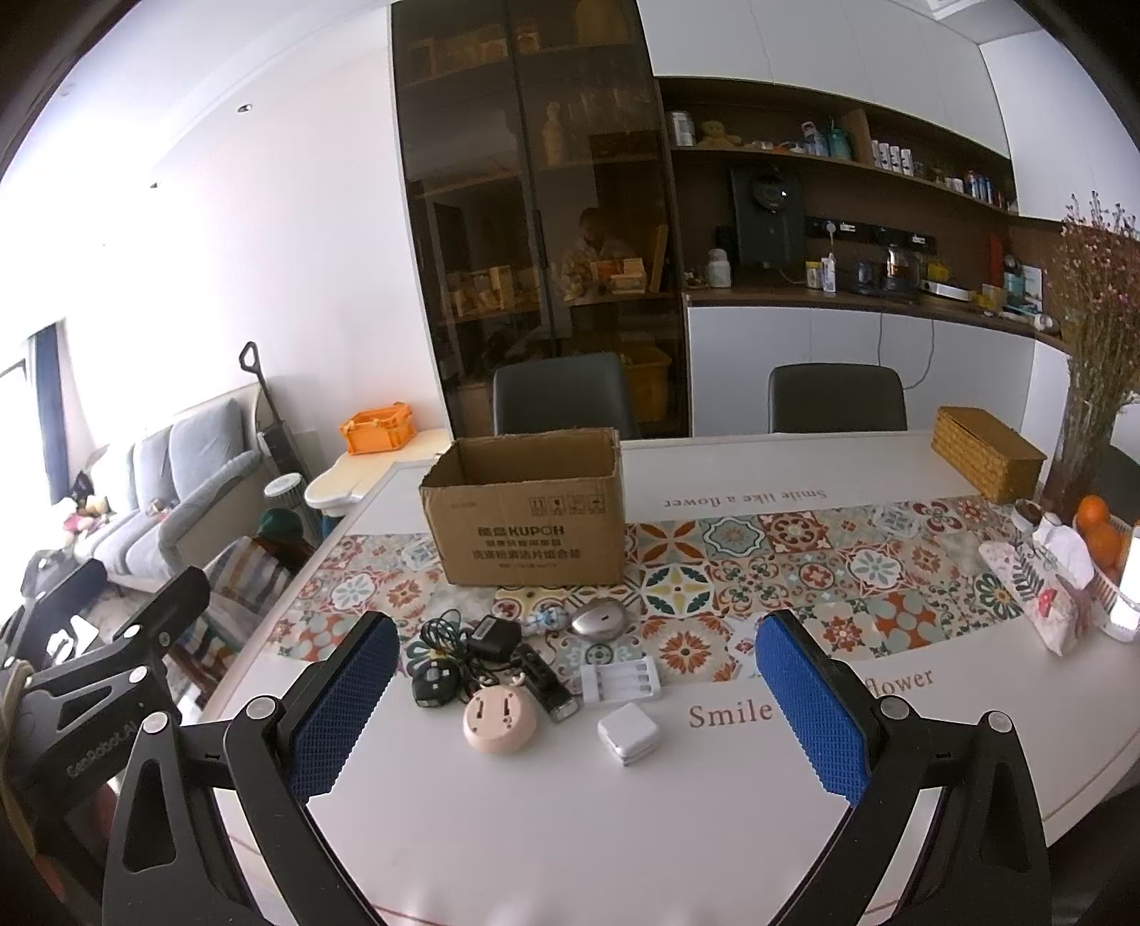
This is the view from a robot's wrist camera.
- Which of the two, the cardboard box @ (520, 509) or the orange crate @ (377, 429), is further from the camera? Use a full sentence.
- Checking the cardboard box @ (520, 509) against the orange crate @ (377, 429), the farther from the camera turns out to be the orange crate.
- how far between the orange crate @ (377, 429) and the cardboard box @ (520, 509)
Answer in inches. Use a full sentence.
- The direct distance between the orange crate @ (377, 429) and the cardboard box @ (520, 509) works out to 57.2 inches.
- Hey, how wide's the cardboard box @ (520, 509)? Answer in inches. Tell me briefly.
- In reality, the cardboard box @ (520, 509) is 9.3 inches wide.
